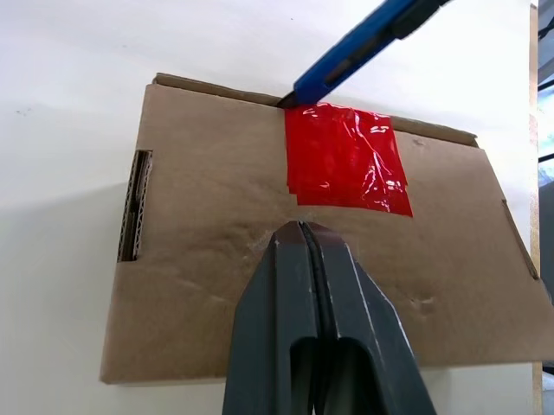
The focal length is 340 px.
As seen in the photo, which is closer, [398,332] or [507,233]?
[398,332]

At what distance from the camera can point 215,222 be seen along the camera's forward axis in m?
0.10

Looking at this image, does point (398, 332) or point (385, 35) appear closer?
point (398, 332)

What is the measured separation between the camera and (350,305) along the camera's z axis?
0.205ft

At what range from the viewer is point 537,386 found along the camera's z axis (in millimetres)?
170

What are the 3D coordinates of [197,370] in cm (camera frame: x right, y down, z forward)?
(-1.9, 3.8, 8.0)

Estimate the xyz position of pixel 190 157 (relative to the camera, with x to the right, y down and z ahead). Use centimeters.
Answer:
(-2.8, -1.6, 11.0)

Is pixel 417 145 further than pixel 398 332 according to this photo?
Yes

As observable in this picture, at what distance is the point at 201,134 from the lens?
0.12 m

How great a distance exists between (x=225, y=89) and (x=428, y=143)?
86 mm

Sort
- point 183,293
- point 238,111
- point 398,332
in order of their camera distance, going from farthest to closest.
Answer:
1. point 238,111
2. point 183,293
3. point 398,332

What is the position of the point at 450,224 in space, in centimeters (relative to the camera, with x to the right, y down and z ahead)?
(6.4, 0.6, 12.6)

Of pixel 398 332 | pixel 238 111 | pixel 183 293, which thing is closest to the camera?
pixel 398 332

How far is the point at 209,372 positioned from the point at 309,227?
45mm

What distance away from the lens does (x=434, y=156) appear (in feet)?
0.46

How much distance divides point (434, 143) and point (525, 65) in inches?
9.48

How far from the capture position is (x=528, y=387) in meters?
0.17

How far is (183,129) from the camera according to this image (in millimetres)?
114

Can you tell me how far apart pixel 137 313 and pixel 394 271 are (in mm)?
76

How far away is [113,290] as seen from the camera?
8.7 centimetres

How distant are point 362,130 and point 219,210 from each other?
0.07 metres

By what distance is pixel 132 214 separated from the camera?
0.10m

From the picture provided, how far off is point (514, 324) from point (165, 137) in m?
0.13
